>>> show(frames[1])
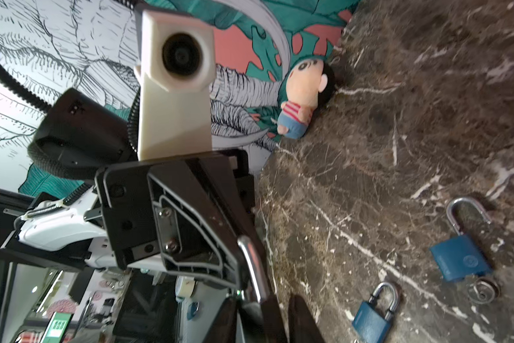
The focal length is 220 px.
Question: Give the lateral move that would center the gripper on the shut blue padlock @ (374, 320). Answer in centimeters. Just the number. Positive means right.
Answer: 13.8

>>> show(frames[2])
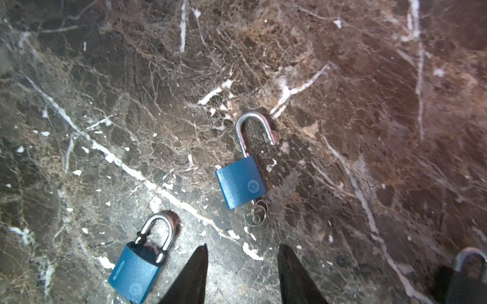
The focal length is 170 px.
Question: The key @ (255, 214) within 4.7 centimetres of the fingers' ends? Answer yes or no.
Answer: No

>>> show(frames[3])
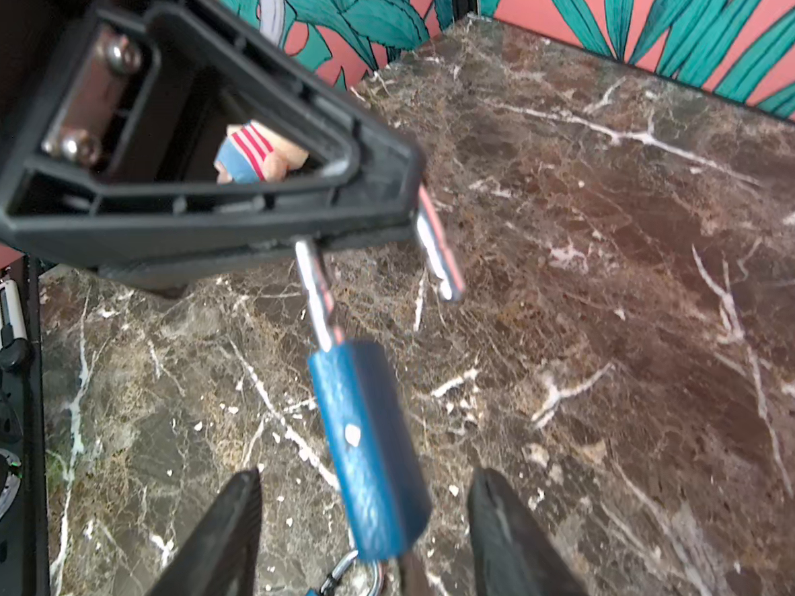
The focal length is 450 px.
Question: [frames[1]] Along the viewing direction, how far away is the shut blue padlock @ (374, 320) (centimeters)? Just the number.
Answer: 26.4

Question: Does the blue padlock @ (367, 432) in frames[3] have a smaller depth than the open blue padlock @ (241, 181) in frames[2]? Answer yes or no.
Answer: Yes

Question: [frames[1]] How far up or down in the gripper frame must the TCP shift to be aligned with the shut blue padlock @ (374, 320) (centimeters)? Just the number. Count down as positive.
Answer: 17.1

